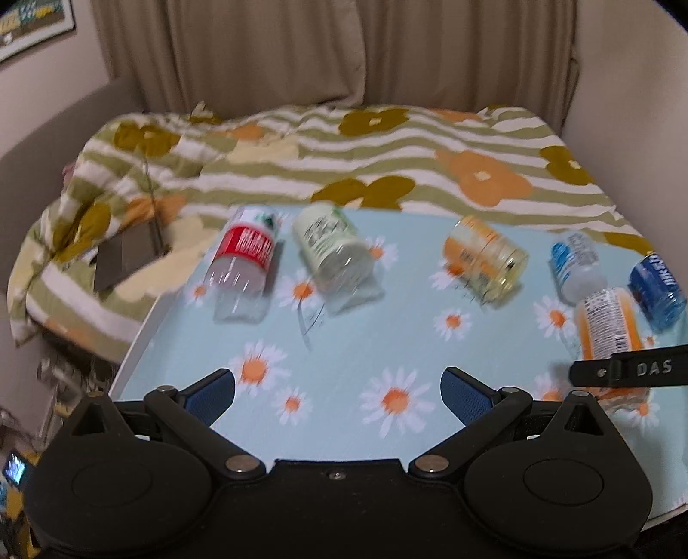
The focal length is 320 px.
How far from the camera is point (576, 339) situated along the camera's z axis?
0.893 feet

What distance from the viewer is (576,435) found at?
0.06m

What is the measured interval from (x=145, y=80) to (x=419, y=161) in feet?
4.70

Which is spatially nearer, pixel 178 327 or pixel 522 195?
pixel 178 327

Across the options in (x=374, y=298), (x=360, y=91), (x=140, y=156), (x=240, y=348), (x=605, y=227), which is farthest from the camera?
(x=360, y=91)

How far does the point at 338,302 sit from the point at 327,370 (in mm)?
77

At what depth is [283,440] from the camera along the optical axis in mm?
244

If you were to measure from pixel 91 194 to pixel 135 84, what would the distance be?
891 millimetres

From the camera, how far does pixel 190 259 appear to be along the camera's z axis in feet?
2.16

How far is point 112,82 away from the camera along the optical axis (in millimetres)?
971

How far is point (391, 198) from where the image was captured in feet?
2.31

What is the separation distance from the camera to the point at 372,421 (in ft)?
0.82

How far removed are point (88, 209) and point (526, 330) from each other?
113.9 centimetres

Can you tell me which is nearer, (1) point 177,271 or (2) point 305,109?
(1) point 177,271

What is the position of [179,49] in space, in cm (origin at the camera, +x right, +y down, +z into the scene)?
(-74.7, -118.2, 103.4)

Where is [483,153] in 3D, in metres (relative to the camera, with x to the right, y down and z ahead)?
(0.462, -0.456, 0.861)

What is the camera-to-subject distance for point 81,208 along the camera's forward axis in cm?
74.3

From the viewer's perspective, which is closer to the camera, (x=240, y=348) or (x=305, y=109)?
(x=240, y=348)

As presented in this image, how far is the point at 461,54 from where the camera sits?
1.01 metres

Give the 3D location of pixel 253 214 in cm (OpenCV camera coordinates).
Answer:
(-9.4, -9.5, 34.4)

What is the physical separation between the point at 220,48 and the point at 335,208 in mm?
1385

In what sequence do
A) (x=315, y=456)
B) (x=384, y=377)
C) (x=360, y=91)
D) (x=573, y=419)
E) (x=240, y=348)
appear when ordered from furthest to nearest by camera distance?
(x=360, y=91) > (x=240, y=348) > (x=384, y=377) > (x=315, y=456) > (x=573, y=419)

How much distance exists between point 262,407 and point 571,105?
5.172 feet
